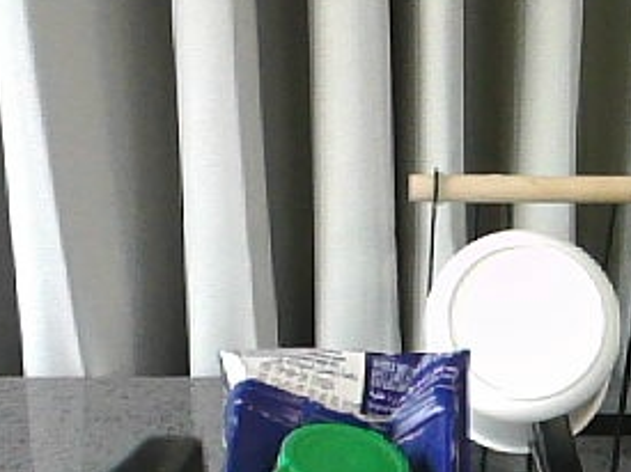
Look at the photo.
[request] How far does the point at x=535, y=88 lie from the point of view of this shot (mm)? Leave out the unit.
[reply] 663
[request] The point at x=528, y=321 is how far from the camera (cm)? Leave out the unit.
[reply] 47.6
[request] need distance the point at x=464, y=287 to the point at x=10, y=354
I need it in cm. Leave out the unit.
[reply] 41.8
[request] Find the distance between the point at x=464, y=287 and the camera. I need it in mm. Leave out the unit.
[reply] 483
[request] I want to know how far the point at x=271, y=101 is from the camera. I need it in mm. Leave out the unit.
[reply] 704
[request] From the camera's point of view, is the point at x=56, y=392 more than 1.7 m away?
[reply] No
